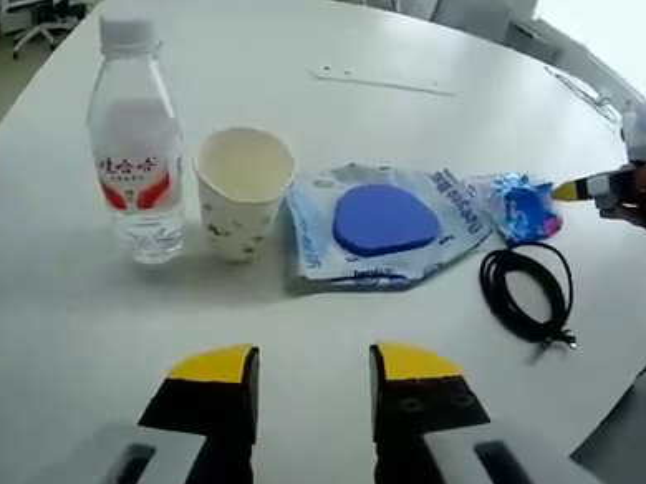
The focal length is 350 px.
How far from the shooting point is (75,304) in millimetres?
199

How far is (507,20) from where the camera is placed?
1.65 m

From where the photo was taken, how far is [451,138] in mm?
469

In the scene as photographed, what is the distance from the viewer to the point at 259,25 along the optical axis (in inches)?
23.87

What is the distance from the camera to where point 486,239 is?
34.5 centimetres

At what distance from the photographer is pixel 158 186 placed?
18.0 centimetres

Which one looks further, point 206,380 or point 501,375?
point 501,375

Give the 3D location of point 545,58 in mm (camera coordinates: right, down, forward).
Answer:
(1653, -1266, 1908)

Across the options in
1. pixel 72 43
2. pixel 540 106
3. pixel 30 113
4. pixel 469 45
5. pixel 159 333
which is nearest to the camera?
pixel 159 333

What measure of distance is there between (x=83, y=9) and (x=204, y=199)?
3277 mm

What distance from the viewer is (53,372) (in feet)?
0.54

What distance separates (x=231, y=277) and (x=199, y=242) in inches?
1.56

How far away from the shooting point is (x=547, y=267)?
0.34m

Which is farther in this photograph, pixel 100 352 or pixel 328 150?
pixel 328 150

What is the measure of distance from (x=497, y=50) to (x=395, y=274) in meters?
1.29

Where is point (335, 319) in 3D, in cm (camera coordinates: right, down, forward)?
(0.9, 5.6, 25.0)

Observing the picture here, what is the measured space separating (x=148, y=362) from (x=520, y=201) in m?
0.41

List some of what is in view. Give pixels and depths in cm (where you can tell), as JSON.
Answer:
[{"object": "clear water bottle", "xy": [136, 156]}, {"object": "blue packet", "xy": [520, 206], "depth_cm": 37.0}, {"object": "paper cup", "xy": [241, 188]}, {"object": "white round table", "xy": [322, 48], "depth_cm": 58.2}, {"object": "coiled black cable", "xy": [529, 289]}, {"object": "wipes pack", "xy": [380, 227], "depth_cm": 30.3}]
